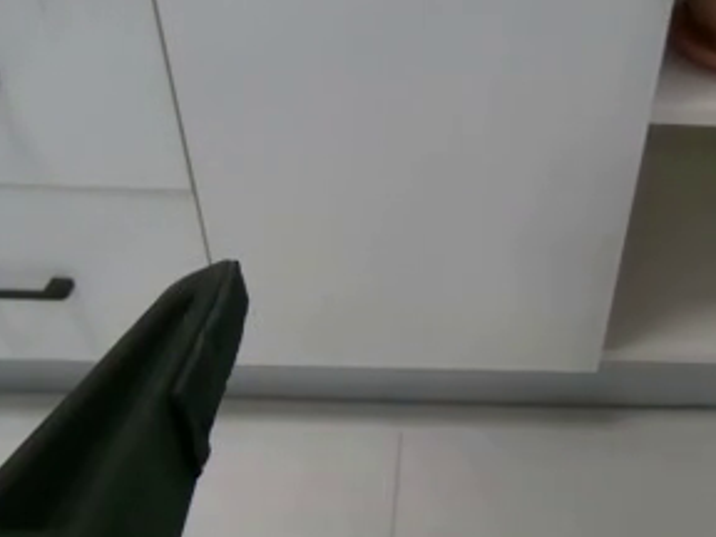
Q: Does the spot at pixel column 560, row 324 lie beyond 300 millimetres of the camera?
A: Yes.
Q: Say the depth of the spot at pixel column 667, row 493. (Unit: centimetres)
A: 82.5 centimetres.
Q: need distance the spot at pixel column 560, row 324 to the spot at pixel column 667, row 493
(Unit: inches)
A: 9.1 inches.
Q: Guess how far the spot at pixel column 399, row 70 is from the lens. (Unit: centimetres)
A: 65.9 centimetres.
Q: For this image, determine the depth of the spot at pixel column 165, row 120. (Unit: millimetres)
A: 717 millimetres.
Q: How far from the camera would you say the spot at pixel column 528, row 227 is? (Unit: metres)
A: 0.726 metres.
